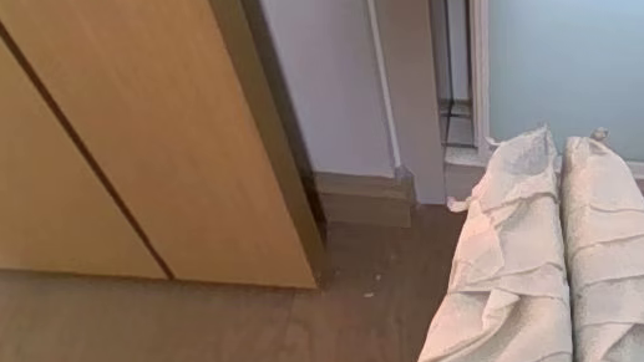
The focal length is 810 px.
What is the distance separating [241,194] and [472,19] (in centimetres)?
25.0

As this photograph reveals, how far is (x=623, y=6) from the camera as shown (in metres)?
0.642

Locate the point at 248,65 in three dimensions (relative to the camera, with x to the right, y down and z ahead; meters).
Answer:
(-0.050, -0.084, 0.611)

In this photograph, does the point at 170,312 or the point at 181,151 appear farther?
the point at 170,312

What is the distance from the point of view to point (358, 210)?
2.960 feet

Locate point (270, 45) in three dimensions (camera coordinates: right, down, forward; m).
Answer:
(-0.040, -0.116, 0.719)

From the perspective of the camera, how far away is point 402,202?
0.877 metres

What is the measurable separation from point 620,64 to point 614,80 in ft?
0.076

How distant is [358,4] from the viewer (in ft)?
2.170

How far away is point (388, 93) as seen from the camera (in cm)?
75.1

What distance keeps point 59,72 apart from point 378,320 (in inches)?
15.48

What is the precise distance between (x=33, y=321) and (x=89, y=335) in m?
0.065

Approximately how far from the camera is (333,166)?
85.8 centimetres

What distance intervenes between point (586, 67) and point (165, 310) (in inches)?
19.64

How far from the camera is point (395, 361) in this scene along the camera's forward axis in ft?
2.665

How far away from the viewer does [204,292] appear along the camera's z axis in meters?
0.897

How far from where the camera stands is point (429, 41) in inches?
27.54

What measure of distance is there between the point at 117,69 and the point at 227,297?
34.7 centimetres

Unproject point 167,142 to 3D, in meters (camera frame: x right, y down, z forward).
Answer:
(-0.118, -0.030, 0.675)

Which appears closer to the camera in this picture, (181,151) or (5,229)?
(181,151)
